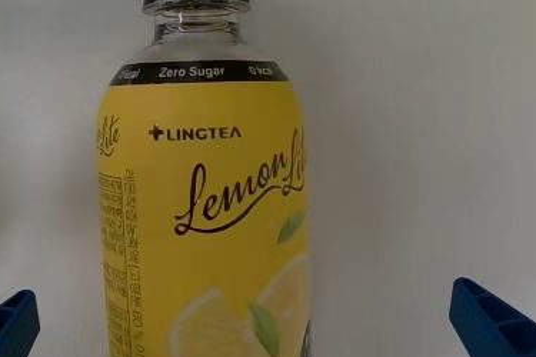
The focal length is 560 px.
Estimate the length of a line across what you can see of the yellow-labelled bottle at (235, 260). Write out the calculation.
True size ≈ 5.9 cm
Opposite edges: (104, 265), (307, 258)
Size in the image = √((307 - 104)² + (265 - 258)²) = 203 px
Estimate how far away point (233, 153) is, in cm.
14.5
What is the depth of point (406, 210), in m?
0.223
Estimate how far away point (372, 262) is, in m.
0.223
